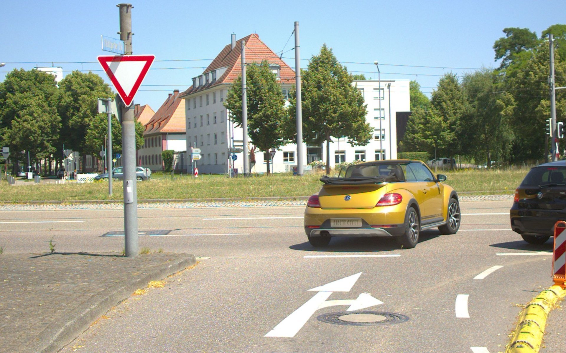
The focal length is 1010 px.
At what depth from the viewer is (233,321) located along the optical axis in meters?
9.33

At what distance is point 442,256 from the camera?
15.2 meters

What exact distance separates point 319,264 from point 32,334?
668 centimetres

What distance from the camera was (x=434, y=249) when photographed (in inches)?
630

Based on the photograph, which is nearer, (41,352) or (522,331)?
(41,352)

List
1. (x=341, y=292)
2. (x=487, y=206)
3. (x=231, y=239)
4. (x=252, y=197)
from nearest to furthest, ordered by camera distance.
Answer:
(x=341, y=292), (x=231, y=239), (x=487, y=206), (x=252, y=197)

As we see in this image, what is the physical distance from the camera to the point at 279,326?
9036mm

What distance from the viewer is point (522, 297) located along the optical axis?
1076cm

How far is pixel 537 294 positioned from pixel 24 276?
6.05m

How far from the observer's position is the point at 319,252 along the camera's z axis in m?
16.0

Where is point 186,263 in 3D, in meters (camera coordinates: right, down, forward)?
(-1.29, 1.22, 13.78)

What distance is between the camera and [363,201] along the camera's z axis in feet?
51.9

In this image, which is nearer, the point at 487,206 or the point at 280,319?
the point at 280,319

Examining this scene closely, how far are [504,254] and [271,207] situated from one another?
13.0 meters

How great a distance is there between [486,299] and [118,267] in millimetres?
4884

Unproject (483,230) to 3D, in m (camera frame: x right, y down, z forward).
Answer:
(3.83, 1.08, 19.08)

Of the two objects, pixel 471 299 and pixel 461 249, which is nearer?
pixel 471 299

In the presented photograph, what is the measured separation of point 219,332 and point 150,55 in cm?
663

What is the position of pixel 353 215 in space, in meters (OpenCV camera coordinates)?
(1.12, 0.66, 15.69)

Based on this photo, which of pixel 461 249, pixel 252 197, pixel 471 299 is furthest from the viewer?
pixel 252 197

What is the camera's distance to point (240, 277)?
13.0m

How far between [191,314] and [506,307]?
3133mm

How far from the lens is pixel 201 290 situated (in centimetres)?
1169
